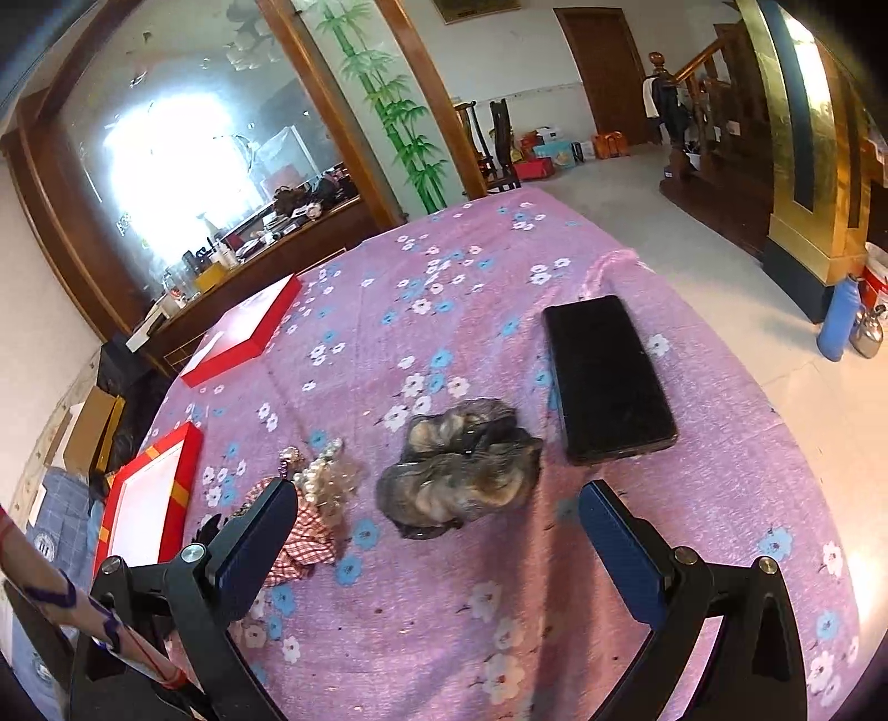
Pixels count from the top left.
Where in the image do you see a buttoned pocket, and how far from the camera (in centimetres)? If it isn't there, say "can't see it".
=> can't see it
Locate the grey-brown scrunchie and estimate the distance from the camera (centimetres). If it isn't there, say "can't see it".
=> (457, 472), 16.0 centimeters
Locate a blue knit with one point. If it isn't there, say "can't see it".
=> can't see it
What's the depth of the black phone in this frame (centimetres)? Leave out the unit. If it isn't there, say "can't see it".
=> 22.4
